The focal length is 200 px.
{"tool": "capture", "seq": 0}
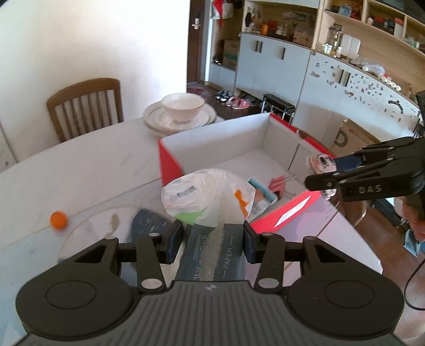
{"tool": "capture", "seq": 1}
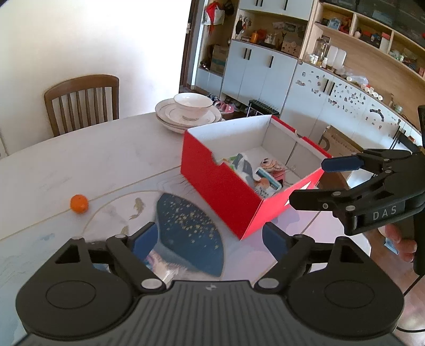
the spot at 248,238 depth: 342 millimeters
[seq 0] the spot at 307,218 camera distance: 359 millimeters
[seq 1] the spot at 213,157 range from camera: 331 millimeters
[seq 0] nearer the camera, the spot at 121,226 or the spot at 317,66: the spot at 121,226
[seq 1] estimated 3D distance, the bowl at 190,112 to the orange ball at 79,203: 367 millimeters
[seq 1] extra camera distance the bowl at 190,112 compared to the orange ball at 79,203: 228 millimeters
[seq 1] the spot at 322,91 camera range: 1592 millimeters
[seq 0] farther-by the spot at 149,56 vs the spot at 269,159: 519 millimeters
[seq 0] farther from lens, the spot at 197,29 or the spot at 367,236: the spot at 197,29
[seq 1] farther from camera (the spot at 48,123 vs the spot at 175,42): the spot at 175,42
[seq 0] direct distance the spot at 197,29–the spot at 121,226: 3174 millimeters
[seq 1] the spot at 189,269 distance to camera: 282 millimeters
